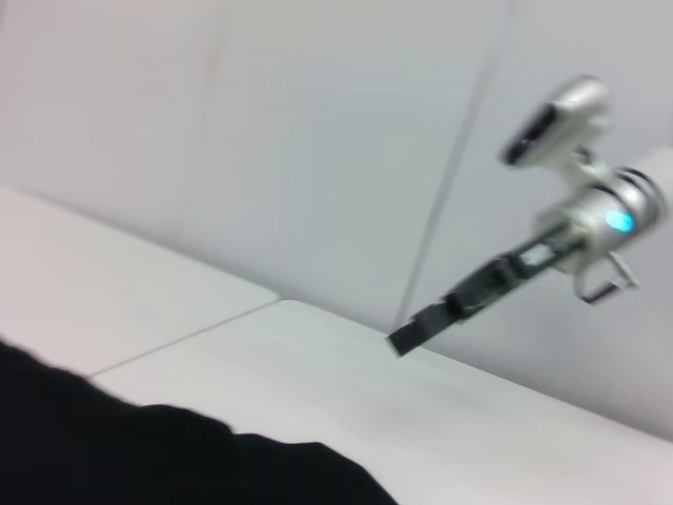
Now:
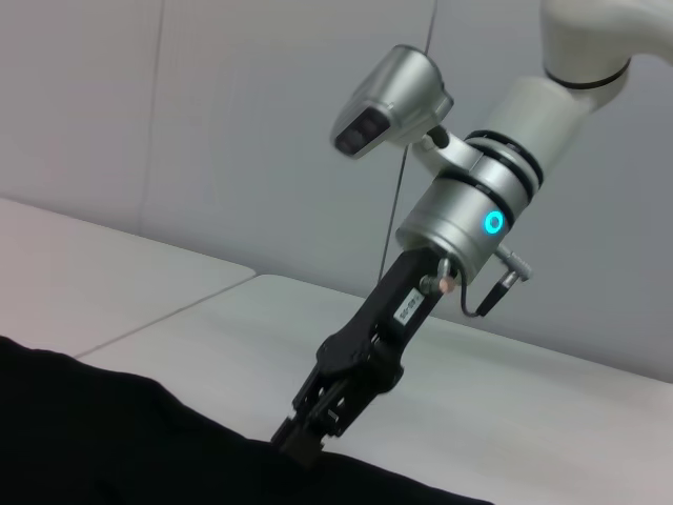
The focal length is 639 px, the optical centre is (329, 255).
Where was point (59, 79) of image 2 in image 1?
[104, 86]
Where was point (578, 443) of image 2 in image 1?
out of view
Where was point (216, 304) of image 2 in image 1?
[237, 328]
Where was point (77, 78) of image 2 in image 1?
[121, 87]
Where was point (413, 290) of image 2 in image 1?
moved
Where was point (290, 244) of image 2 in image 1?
[315, 273]
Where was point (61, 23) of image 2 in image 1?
[112, 32]
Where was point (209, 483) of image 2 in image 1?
out of view
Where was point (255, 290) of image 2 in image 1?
[276, 317]
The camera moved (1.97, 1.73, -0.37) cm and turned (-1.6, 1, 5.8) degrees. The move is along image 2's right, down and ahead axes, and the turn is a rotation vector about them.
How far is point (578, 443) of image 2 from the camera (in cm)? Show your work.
In image 1: out of view, so can't triangulate
Depth by eye ≈ 56.8 cm
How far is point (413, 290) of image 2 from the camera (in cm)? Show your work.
In image 1: it moved, so can't triangulate
Depth by eye ≈ 40.9 cm
